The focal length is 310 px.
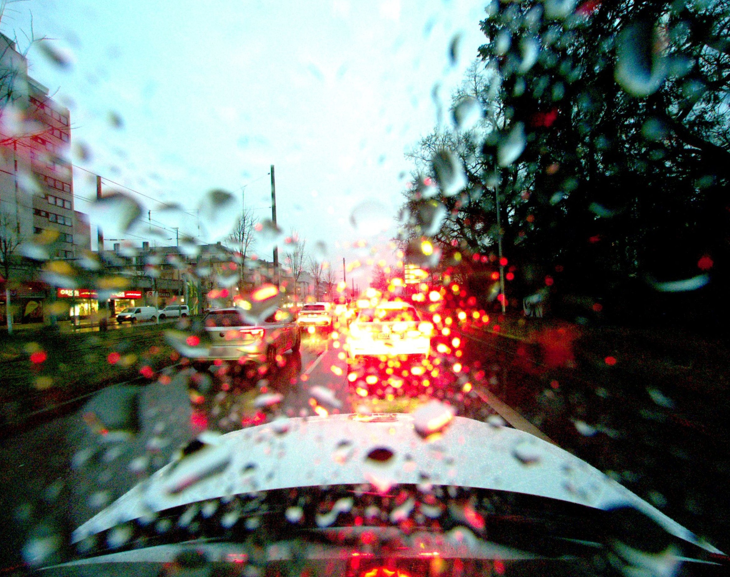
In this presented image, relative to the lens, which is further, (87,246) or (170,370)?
(87,246)

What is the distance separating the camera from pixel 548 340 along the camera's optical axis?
7.85m

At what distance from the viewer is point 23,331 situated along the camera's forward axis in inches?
1162

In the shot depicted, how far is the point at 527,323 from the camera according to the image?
353 inches

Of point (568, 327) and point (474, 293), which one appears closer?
point (568, 327)

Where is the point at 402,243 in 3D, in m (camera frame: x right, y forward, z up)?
(3.76, 30.72, 4.43)

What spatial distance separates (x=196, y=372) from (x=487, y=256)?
1270 cm

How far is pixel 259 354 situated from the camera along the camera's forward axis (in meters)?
6.34

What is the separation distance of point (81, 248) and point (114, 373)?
251ft

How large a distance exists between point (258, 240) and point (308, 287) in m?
3.29

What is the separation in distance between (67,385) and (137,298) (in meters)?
56.0

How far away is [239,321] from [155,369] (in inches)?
78.1

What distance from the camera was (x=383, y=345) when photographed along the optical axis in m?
6.16

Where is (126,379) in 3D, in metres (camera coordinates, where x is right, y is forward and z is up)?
(-4.38, 5.64, -1.66)

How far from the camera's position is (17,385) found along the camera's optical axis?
564 cm

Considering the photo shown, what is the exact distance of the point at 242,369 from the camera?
618 cm

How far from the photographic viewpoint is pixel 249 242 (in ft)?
47.8

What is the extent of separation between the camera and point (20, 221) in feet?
139

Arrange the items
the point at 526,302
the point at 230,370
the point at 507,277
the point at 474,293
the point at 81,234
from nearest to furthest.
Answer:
the point at 230,370 → the point at 526,302 → the point at 507,277 → the point at 474,293 → the point at 81,234

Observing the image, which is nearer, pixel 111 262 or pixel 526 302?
pixel 526 302

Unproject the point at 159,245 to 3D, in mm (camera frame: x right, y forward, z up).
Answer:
(-16390, 24705, 3387)

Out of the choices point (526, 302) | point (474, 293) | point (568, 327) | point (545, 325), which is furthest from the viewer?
point (474, 293)

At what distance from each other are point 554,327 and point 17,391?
10770 millimetres
